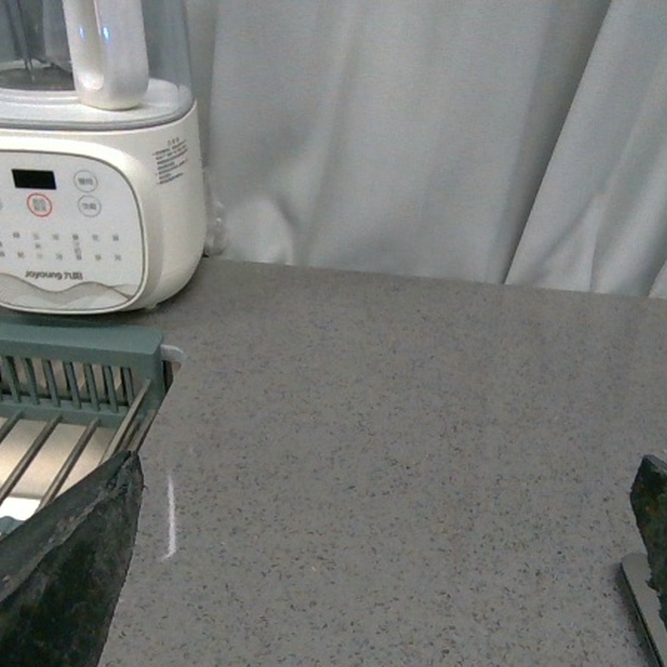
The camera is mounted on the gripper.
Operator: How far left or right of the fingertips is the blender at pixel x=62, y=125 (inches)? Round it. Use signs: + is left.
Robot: 8
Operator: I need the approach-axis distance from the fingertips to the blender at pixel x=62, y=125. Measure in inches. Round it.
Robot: 15
